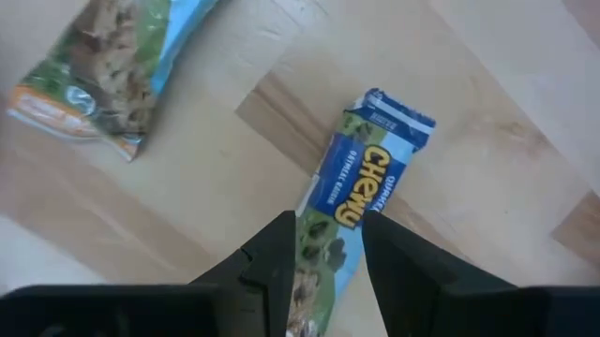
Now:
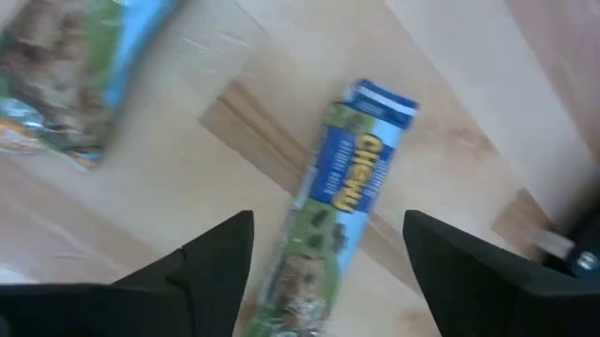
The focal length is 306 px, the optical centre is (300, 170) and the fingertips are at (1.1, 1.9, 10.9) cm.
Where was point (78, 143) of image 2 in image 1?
[124, 129]
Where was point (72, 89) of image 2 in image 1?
[123, 76]
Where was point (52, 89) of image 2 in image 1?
[107, 76]
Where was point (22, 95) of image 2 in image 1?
[82, 82]
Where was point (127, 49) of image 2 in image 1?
[172, 39]
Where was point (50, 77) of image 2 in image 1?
[106, 65]
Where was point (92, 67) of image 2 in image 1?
[141, 56]
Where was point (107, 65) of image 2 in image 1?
[154, 54]
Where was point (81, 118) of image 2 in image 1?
[128, 104]
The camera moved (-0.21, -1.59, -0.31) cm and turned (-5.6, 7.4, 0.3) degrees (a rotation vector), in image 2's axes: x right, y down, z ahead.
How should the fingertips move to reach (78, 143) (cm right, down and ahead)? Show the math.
Same point in image 1: (124, 129)
Lens distortion: small
With the camera's turn undone = (124, 129) rotated by (5.6, -7.4, -0.3) degrees = (62, 94)
Parallax in y = 94 − 143 = -49 px
Pixels from centre = 94 − 170 = -76 px
Depth = (focal length × move down − pixels from centre × move ahead) ÷ parallax = (306 × (-1.59) − (-76) × (-0.31)) ÷ (-49) = (-486.54 − 23.56) ÷ (-49) = -510.1 ÷ (-49) = 10.4 cm
Right of the camera ≈ -7.7 cm
Down from the camera ≈ -0.9 cm
From the fingertips = (right, down, depth) − fingertips = (-7.7, -0.9, 10.4) − (1.1, 1.9, 10.9) = (-8.8, -2.8, -0.5) cm
Between the fingers? no
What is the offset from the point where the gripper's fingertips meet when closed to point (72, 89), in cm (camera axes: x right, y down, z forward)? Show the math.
Same point in image 1: (123, 76)
Lens distortion: small
With the camera's turn undone = (123, 76) rotated by (5.6, -7.4, -0.3) degrees = (57, 33)
Parallax in y = 33 − 89 = -56 px
Pixels from centre = 33 − 170 = -137 px
Depth = (focal length × move down − pixels from centre × move ahead) ÷ parallax = (306 × (-1.59) − (-137) × (-0.31)) ÷ (-56) = (-486.54 − 42.47) ÷ (-56) = -529.01 ÷ (-56) = 9.4 cm
Right of the camera ≈ -7.2 cm
Down from the camera ≈ -2.6 cm
From the fingertips = (right, down, depth) − fingertips = (-7.2, -2.6, 9.4) − (1.1, 1.9, 10.9) = (-8.3, -4.5, -1.5) cm
Between the fingers? no
